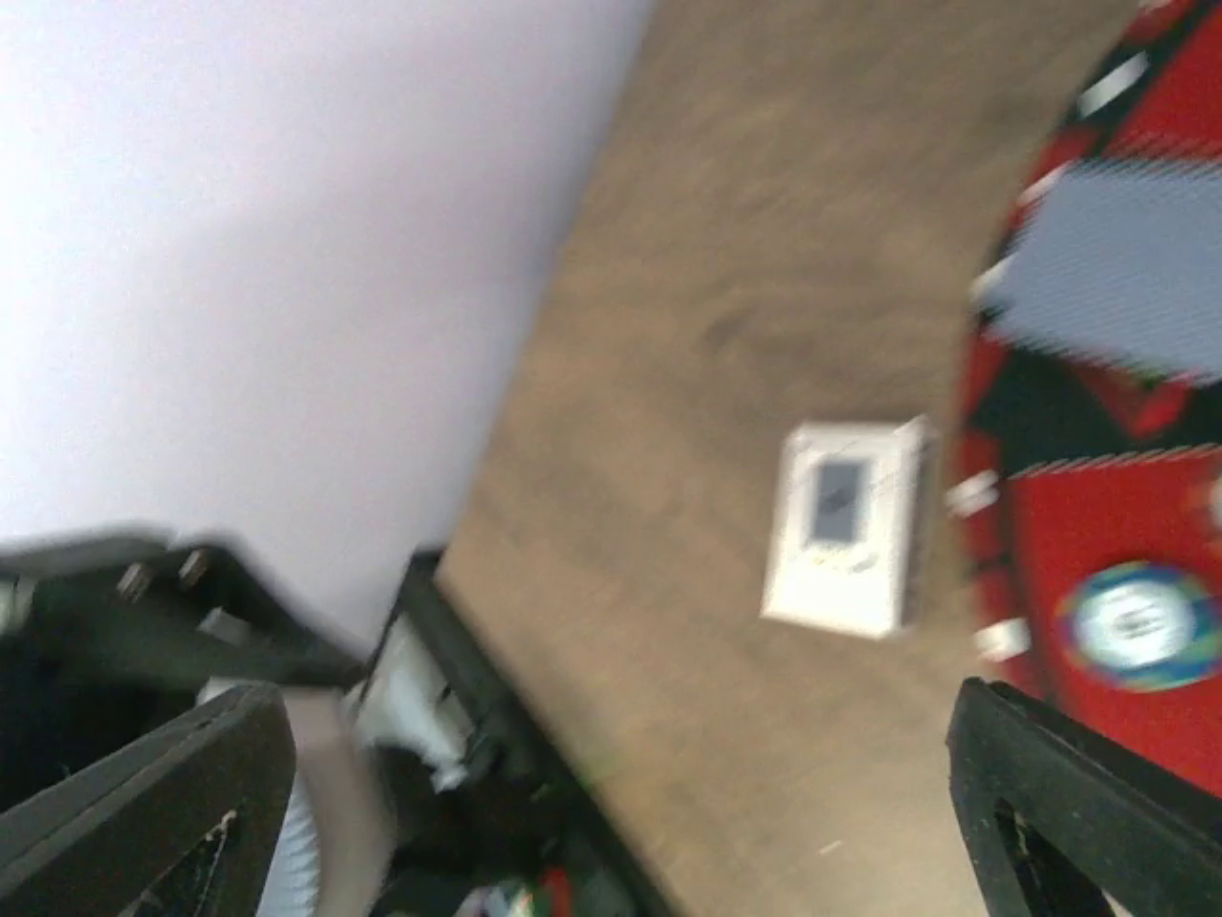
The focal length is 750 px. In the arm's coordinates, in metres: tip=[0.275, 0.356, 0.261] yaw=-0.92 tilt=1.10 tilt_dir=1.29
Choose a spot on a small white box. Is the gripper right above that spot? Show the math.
Small white box: at (850, 488)
Where the gripper would land: (1182, 734)
Offset right in the picture ≈ -0.098 m
Offset up in the picture ≈ 0.105 m
Picture right, in the arm's axes = (cos(yaw), sin(yaw)) = (cos(-0.92), sin(-0.92)) = (0.606, -0.796)
Picture up, in the arm's axes = (-sin(yaw), cos(yaw)) = (0.796, 0.606)
Move = offset right × picture right + offset up × picture up = -0.098 × (0.606, -0.796) + 0.105 × (0.796, 0.606) = (0.024, 0.142) m
New position = tip + move = (0.275, 0.356) + (0.024, 0.142) = (0.299, 0.498) m
Length of the move = √(0.024² + 0.142²) = 0.144 m
Lined up (within 0.02 m)? 0.144 ≥ 0.02, so no
